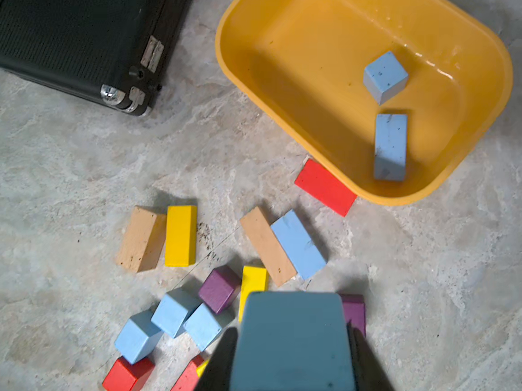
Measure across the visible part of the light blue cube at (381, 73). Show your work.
Actual size ≈ 3.6 cm
Opposite edges: (373, 62), (397, 93)
Apparent size = √((397 - 373)² + (93 - 62)²) = 39 px
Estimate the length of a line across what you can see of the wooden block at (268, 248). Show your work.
Actual size ≈ 7.3 cm
Opposite edges: (248, 213), (287, 280)
Apparent size = √((287 - 248)² + (280 - 213)²) = 78 px
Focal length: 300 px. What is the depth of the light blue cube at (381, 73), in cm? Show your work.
Distance from the camera = focal length × actual size / apparent size = 300 × 3.6 / 39 = 27.7 cm
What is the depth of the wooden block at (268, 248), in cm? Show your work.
Distance from the camera = focal length × actual size / apparent size = 300 × 7.3 / 78 = 28.1 cm
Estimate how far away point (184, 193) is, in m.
0.347
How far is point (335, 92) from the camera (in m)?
0.325
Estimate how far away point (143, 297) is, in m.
0.338
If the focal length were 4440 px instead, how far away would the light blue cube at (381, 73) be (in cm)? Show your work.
Distance from the camera = focal length × actual size / apparent size = 4440 × 3.6 / 39 = 409.8 cm
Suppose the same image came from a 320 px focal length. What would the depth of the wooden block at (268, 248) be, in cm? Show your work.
Distance from the camera = focal length × actual size / apparent size = 320 × 7.3 / 78 = 29.9 cm
